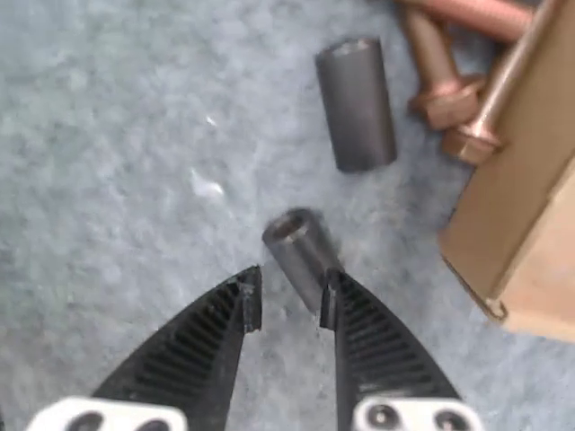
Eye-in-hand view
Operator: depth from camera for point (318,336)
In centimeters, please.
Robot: 16.0 cm.
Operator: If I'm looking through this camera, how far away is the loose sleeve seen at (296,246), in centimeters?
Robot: 13.9 cm.
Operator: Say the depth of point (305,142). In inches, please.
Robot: 5.1 in.
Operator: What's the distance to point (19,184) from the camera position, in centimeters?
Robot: 12.3 cm.
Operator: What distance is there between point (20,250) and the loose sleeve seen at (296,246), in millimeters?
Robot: 89 mm.
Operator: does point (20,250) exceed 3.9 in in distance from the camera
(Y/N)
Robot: Y.
